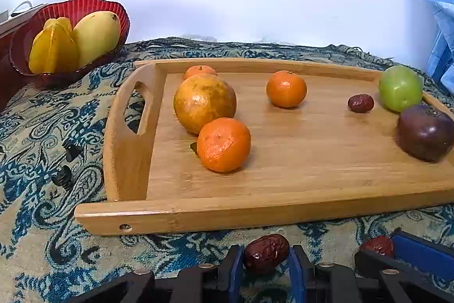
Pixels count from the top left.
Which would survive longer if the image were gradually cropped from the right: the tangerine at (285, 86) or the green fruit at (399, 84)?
the tangerine
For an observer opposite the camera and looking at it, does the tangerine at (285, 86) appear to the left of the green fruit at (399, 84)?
no
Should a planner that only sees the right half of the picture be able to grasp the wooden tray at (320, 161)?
yes
